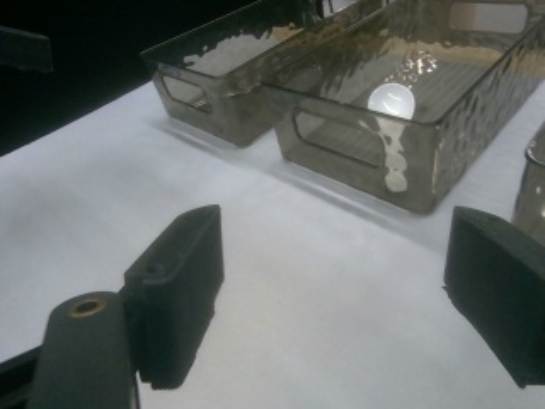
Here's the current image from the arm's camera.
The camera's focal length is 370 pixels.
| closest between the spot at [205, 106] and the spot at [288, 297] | The spot at [288, 297] |
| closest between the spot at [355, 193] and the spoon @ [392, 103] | The spot at [355, 193] |
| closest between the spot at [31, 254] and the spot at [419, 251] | The spot at [419, 251] |
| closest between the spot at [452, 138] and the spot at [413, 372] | The spot at [413, 372] |
